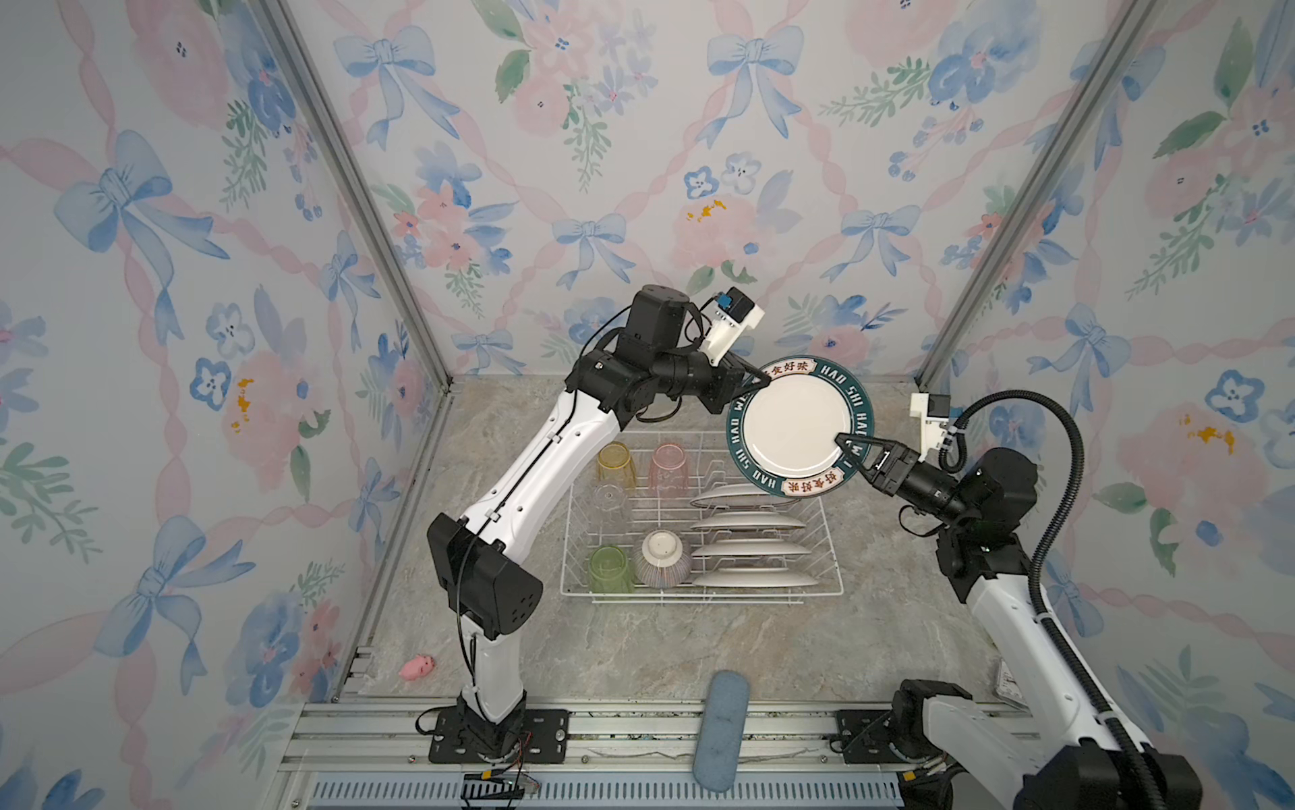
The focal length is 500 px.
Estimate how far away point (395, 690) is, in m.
0.799
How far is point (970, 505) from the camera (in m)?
0.595
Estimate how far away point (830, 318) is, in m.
1.137
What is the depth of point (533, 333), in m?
1.147
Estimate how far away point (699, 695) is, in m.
0.797
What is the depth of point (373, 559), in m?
0.979
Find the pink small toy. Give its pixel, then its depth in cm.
(418, 663), 81.0 cm
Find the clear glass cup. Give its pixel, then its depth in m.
(608, 506), 0.864 m
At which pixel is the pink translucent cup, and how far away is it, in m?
(666, 479), 0.959 m
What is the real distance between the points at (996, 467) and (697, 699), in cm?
54.9
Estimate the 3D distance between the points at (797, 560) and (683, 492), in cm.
24.6
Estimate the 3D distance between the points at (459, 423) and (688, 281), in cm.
60.0
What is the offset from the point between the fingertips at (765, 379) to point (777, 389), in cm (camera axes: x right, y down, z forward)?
1.6, 1.3, 0.1
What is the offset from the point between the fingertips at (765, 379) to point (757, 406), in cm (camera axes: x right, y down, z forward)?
-1.1, 3.7, 0.0
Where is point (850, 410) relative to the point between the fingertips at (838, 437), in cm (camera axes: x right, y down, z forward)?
1.2, -3.7, -1.2
